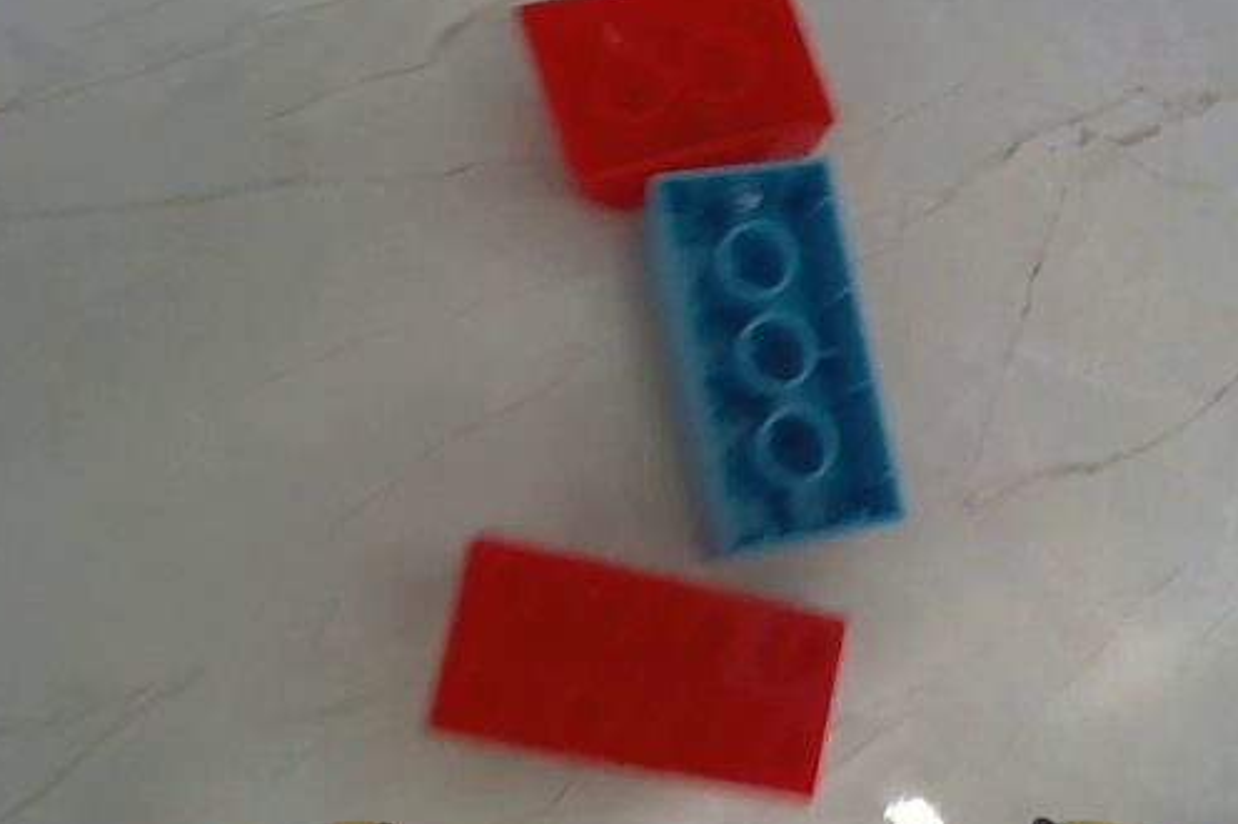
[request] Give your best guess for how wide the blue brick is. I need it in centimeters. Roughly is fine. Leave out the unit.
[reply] 3
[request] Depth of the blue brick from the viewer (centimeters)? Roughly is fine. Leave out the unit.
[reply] 16
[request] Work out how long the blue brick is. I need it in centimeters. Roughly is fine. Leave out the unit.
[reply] 6
